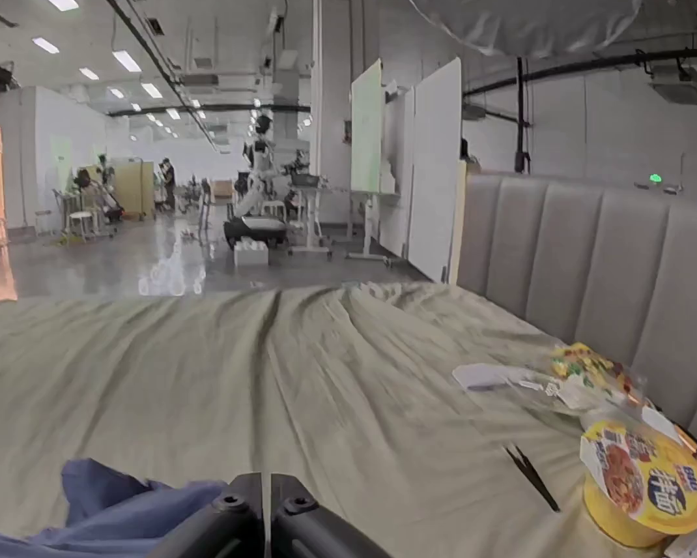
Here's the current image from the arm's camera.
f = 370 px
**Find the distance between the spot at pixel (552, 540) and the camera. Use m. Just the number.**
0.268

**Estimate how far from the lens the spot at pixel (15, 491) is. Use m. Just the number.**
0.215

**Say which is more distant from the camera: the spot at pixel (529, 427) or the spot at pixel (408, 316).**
spot at pixel (408, 316)

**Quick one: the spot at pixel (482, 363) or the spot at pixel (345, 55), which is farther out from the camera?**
spot at pixel (345, 55)

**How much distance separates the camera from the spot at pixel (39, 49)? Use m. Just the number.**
4.619

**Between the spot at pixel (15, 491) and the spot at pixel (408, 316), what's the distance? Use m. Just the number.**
0.761

